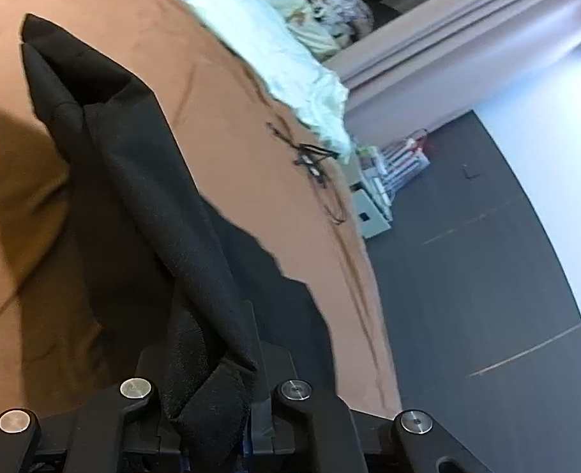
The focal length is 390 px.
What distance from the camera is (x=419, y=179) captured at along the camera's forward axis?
2288 mm

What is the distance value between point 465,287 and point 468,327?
8.15 inches

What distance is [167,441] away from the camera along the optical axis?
0.072 metres

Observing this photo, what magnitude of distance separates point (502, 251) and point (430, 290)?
0.445 m

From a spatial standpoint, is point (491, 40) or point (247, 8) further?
point (491, 40)

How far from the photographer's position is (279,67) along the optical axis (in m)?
1.114

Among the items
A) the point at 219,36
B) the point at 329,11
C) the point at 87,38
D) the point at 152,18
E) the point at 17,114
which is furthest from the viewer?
the point at 329,11

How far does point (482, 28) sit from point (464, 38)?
127 millimetres

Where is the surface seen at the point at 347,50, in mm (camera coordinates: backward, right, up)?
(-1856, 326, 941)

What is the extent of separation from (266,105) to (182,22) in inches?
12.52

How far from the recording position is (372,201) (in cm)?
206.2

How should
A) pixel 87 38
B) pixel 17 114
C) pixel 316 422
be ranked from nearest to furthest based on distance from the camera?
pixel 316 422
pixel 17 114
pixel 87 38

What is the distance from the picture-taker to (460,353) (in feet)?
5.806

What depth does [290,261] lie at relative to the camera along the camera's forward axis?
720 millimetres

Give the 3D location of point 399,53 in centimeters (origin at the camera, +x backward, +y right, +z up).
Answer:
(-183.4, 60.4, 92.0)

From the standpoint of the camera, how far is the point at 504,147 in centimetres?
202.4

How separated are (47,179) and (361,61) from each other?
181.4 cm

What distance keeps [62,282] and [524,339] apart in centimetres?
193.5

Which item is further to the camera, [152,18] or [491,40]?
[491,40]

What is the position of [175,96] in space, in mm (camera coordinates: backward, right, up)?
(-599, -185, 231)

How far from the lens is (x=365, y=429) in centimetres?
7.8

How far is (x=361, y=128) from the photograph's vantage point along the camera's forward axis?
2189 mm

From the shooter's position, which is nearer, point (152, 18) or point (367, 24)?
point (152, 18)
